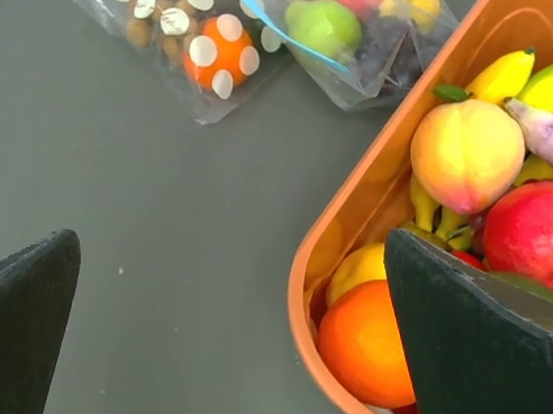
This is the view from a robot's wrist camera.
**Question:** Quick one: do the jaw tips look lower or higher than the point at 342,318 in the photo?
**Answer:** Higher

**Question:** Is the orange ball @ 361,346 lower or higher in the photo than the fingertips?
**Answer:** Lower

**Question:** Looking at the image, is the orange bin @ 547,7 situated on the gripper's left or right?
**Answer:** Right

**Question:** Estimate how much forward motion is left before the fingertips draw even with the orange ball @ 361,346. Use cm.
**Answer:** About 3.1 cm

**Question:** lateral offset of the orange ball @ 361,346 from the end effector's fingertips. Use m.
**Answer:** Right: 0.073 m

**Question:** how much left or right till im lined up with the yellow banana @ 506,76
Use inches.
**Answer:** Right: 8.0 in

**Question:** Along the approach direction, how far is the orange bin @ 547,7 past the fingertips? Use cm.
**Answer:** About 29.5 cm

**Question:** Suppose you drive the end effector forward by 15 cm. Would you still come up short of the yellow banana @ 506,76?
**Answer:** Yep

